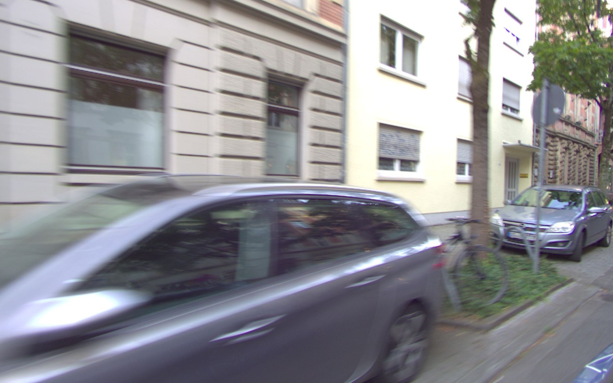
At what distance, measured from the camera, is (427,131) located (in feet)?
35.6

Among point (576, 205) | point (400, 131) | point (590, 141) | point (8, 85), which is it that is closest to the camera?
point (8, 85)

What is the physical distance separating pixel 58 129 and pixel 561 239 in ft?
28.4

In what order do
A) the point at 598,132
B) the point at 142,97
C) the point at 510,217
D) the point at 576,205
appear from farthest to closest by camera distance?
the point at 598,132 → the point at 576,205 → the point at 510,217 → the point at 142,97

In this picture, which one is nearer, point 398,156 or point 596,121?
point 398,156

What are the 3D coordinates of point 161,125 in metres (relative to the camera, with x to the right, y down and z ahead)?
(-2.49, -1.09, 6.11)

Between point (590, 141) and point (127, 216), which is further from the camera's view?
point (590, 141)

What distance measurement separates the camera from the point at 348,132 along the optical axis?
28.4 feet

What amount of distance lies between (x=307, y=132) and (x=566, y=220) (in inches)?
212

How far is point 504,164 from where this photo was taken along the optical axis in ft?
47.6

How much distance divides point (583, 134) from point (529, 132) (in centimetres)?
925

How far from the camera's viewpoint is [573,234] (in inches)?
266

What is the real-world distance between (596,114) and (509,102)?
1561 cm

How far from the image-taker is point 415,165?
36.2 feet

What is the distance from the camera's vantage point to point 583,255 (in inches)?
271

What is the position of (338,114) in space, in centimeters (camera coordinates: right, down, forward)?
(74, -170, 817)

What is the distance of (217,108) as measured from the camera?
6.30 meters

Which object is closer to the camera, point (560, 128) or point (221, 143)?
point (221, 143)

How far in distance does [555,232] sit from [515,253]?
875 millimetres

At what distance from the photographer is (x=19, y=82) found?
4.65m

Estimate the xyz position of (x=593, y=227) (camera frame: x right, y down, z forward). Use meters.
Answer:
(5.95, 0.71, 7.24)

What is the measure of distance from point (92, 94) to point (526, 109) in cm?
1714

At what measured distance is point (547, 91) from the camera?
5177 millimetres
